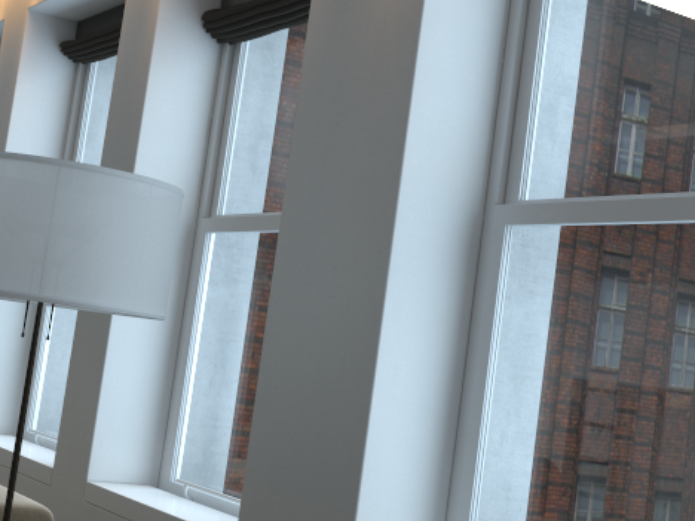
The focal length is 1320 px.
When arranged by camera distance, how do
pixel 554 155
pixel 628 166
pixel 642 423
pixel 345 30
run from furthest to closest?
pixel 345 30, pixel 554 155, pixel 628 166, pixel 642 423

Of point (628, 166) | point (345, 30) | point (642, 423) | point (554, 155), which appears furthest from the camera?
point (345, 30)

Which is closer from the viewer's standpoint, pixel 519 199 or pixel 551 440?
pixel 551 440

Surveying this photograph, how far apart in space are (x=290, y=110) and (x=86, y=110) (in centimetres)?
234

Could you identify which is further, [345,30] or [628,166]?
[345,30]

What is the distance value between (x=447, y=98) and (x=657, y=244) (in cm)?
88

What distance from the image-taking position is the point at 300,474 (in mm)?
4124

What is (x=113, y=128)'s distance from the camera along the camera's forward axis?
5.92m

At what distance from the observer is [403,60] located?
3993 millimetres

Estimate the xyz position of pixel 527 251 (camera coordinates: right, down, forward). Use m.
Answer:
(0.53, -0.03, 3.88)

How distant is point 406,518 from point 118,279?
1.15m

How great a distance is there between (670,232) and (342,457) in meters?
1.21

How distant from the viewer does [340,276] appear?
4.10m

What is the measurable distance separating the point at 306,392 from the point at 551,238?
3.09 feet

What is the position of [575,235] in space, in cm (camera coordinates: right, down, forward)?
(65, -7, 372)

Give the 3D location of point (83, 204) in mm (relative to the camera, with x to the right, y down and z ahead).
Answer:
(-679, -146, 3420)

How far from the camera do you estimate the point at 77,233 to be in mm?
3414

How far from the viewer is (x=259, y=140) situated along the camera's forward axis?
218 inches

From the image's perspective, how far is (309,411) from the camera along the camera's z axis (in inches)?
163

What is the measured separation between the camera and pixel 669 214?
11.2 ft

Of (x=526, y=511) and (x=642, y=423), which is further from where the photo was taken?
(x=526, y=511)

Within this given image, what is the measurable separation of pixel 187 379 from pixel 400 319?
1963mm

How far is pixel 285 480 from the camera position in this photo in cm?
420
